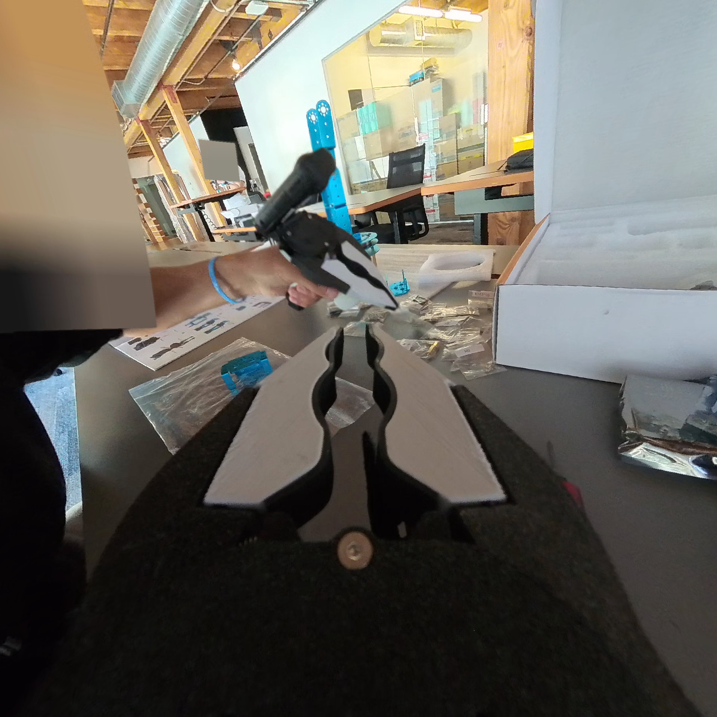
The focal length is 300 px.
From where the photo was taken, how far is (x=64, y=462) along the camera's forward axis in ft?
5.187

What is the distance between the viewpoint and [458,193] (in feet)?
4.268

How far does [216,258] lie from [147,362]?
0.236 metres

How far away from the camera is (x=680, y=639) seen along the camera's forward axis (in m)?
0.130

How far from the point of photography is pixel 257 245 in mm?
1398

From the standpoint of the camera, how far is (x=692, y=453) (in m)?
0.179

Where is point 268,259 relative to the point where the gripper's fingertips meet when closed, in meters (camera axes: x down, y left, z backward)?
(-0.110, 0.112, -0.227)

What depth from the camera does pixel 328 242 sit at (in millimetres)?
354

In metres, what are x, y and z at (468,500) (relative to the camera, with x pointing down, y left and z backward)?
(0.030, -0.023, -0.063)

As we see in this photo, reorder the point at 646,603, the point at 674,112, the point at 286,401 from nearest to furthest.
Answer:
the point at 286,401, the point at 646,603, the point at 674,112

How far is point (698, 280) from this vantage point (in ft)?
0.821

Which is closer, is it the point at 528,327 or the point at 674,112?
the point at 528,327

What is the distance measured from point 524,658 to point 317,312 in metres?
0.522

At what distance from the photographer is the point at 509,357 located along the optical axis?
0.975 ft

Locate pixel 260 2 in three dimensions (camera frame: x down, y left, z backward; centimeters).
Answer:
(-457.1, 125.7, -385.8)

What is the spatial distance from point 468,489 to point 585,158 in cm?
48.3

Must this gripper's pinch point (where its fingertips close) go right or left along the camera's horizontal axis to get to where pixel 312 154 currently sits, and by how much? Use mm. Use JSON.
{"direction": "left", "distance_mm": 41}

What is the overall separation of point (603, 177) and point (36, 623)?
70.0 centimetres

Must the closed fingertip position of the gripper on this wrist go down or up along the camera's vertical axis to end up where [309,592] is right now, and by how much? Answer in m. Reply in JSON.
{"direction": "down", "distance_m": 0.051}

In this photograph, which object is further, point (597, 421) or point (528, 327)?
point (528, 327)

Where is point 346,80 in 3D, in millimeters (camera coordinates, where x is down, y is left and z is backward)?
(-4136, 181, -4482)

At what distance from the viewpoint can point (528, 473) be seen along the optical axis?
0.069m

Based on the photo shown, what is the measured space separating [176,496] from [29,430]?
1.069ft

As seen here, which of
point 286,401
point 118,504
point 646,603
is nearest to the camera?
point 286,401

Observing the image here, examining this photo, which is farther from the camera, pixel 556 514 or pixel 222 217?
pixel 222 217

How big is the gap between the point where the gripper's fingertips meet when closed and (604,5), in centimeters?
39.4

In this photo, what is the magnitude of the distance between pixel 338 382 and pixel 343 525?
0.164m
